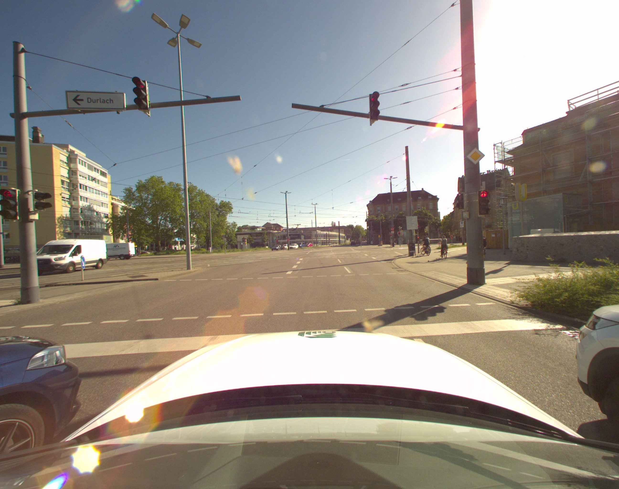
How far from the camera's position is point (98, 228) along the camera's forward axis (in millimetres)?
57518

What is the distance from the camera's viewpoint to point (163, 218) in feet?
202

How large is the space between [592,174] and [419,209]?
56906 millimetres

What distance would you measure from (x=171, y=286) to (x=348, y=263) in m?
11.2

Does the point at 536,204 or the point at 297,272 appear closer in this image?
the point at 297,272

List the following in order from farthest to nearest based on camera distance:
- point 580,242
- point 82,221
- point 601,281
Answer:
point 82,221 > point 580,242 > point 601,281

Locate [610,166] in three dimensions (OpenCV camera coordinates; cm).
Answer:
(2632, -669, 2053)

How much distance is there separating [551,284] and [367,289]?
14.0ft

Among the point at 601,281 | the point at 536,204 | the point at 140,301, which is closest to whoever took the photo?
the point at 601,281

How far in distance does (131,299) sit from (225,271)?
282 inches

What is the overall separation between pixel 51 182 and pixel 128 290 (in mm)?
60392

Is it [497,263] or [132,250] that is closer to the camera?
[497,263]

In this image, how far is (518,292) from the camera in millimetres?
5410

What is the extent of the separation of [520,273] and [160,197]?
63.0 meters

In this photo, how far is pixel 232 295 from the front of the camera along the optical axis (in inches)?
277

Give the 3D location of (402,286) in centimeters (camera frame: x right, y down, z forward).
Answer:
(305, 147, 791)

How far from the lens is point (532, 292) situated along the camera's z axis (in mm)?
5182

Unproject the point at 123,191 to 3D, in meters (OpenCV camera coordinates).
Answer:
(-47.08, -12.53, 57.36)

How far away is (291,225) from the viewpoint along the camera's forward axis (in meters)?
55.3

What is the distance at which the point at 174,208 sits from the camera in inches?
2198

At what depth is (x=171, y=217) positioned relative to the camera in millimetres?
56852

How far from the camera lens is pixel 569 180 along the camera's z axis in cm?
2268
